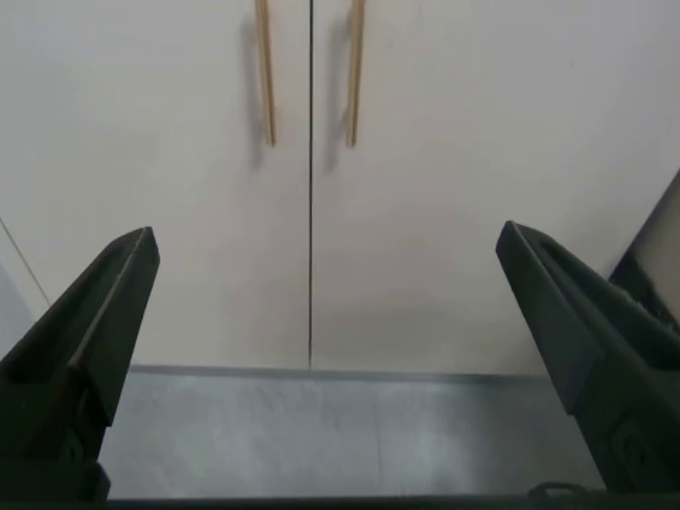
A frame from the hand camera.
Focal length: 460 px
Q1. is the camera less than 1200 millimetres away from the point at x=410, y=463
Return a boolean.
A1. True

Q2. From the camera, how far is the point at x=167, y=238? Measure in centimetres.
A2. It's about 54.1 centimetres away.

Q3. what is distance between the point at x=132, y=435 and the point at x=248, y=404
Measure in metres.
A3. About 0.200 metres, straight-line.

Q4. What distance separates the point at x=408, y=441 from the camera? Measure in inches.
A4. Looks like 30.5 inches.

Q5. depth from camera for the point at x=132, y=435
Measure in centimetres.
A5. Roughly 73.2 centimetres from the viewpoint.

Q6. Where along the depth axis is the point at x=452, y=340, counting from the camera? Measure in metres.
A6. 0.704 metres, roughly.

